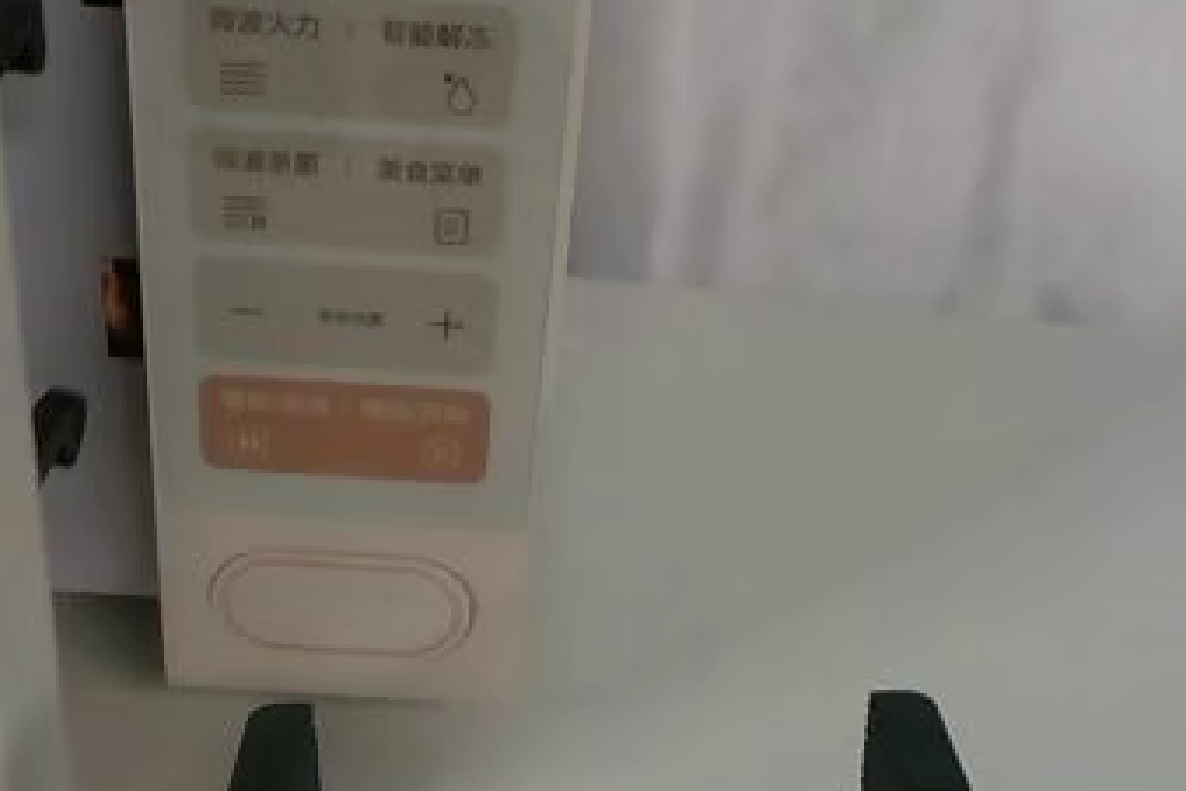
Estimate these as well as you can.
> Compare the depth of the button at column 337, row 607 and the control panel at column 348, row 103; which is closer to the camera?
The control panel.
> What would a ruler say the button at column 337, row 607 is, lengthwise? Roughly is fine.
0.06 meters.
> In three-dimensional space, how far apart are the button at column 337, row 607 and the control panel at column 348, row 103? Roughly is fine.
0.13 meters.
